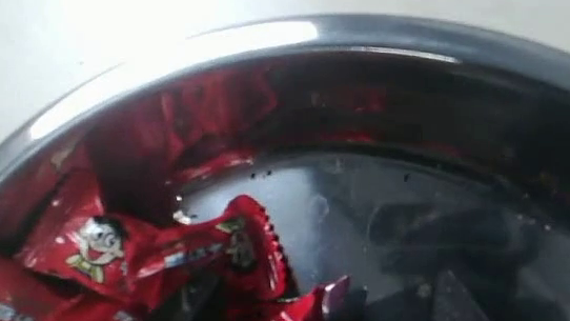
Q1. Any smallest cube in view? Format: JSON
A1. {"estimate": false}

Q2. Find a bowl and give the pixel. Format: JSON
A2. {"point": [316, 40]}

